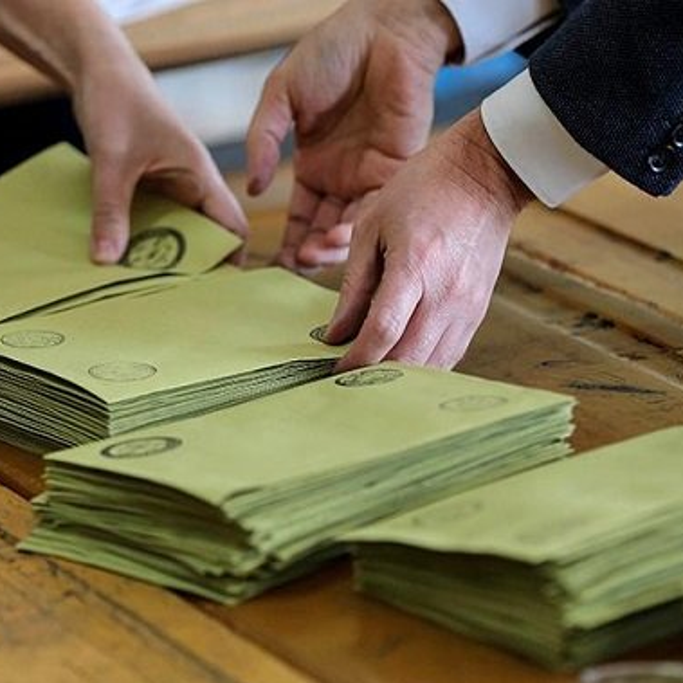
How much more depth does the spot at pixel [109, 231] have than the green object on table at [285, 476] in feet? Answer: 1.4 ft
Which is further into the scene, the white dress shirt cuff at [537, 143] or the spot at pixel [662, 494]? Answer: The white dress shirt cuff at [537, 143]
how about the spot at pixel [91, 51], is it farther than 3 ft from the camera
True or false? Answer: True
